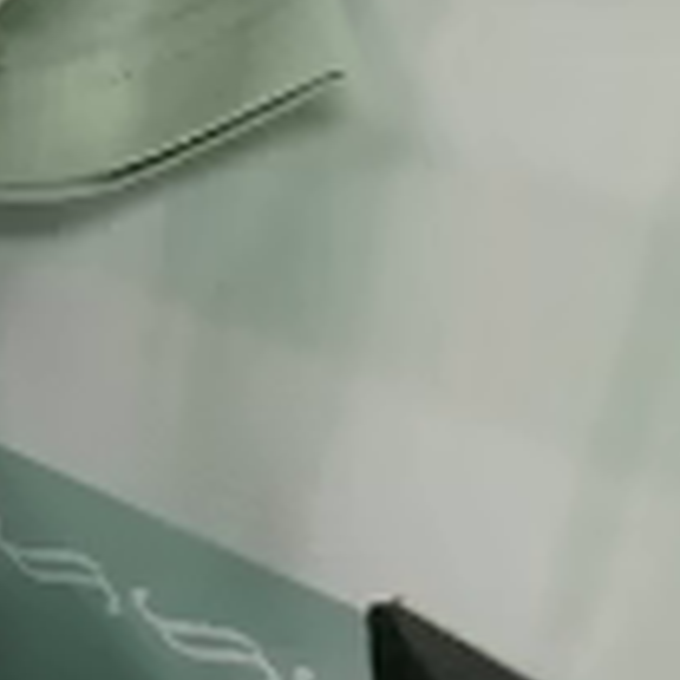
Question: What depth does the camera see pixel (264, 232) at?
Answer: 26.0 cm.

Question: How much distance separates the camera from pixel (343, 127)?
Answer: 24.9 cm.

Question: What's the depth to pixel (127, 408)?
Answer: 28.2 cm.

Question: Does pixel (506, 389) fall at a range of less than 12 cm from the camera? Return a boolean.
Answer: False

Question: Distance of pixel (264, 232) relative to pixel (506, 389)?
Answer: 4.9 cm.

